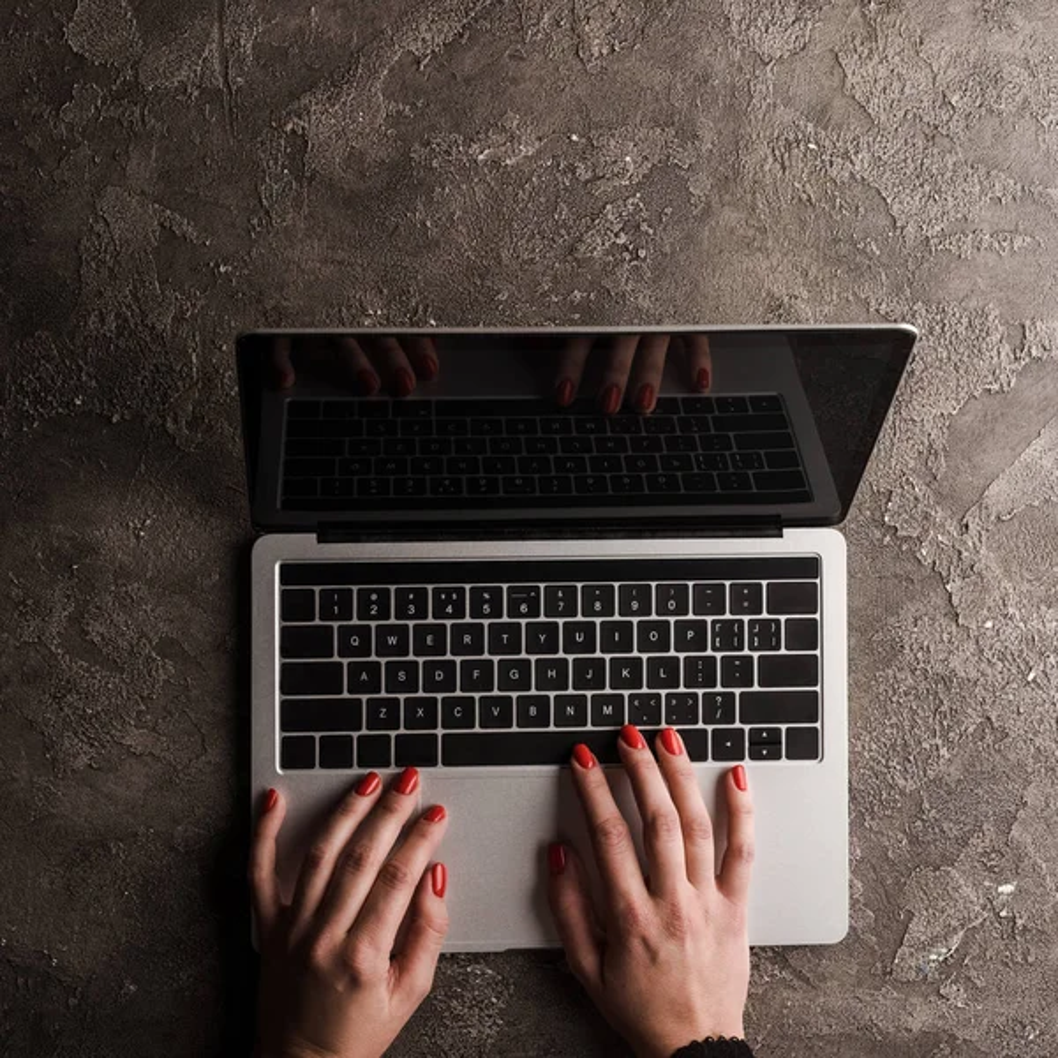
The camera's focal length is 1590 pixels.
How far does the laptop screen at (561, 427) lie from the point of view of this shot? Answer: 73.3 cm
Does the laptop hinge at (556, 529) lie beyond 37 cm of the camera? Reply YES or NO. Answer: YES
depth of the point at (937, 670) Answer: 84.7 cm
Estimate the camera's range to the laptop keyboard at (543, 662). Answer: 81.4 cm
